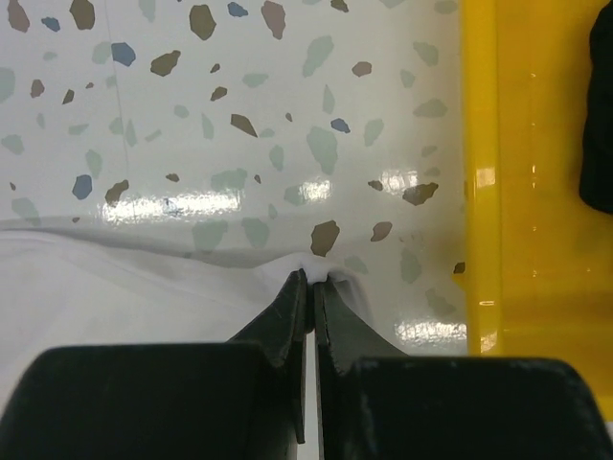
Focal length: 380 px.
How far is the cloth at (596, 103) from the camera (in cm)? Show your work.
Physical span ≈ 8.7 cm
Edge pixels: (596, 21), (596, 208)
Apparent span = 208 − 21 = 187 px
Depth = focal length × physical span ÷ apparent span = 380 × 8.7 ÷ 187 = 17.7 cm
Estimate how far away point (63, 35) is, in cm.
21.5
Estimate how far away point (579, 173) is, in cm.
19.4
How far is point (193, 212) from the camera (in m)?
0.22
